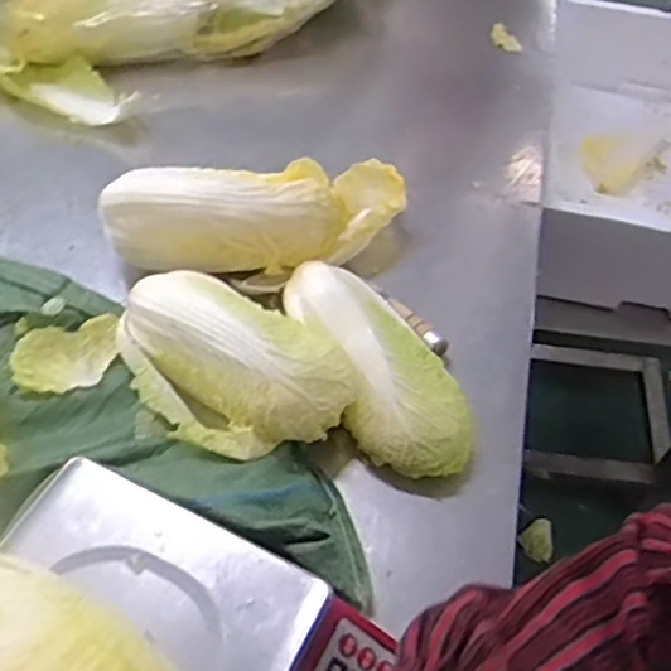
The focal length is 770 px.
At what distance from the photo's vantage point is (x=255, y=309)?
2.307 ft

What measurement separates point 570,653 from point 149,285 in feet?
1.595

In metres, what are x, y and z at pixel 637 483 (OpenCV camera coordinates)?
(0.566, 0.277, 1.427)

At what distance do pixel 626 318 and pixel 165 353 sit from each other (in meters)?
0.732

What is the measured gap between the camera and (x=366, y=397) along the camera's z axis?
690 mm

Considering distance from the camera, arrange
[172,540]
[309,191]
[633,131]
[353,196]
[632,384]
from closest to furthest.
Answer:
[172,540] < [309,191] < [353,196] < [633,131] < [632,384]

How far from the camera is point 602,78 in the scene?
1429 millimetres

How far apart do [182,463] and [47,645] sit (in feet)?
0.806

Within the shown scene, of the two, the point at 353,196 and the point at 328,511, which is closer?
the point at 328,511

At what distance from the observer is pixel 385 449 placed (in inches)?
26.93

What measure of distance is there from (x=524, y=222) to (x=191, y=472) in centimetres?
51.0

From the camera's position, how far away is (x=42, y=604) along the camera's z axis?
17.37 inches

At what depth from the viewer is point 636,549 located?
1.307 ft

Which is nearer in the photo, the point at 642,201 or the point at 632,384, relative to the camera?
the point at 642,201

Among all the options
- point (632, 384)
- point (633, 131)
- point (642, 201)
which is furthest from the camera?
point (632, 384)

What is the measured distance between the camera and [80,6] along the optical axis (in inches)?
39.38

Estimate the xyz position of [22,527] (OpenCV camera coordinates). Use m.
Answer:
(-0.218, 0.134, 0.557)

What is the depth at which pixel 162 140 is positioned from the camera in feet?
3.371

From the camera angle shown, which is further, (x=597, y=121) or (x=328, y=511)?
(x=597, y=121)

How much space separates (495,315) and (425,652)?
21.19 inches

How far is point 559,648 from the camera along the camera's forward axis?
35.9 centimetres

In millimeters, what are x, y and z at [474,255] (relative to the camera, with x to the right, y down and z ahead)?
(164, -94, 897)

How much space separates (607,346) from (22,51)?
35.62 inches
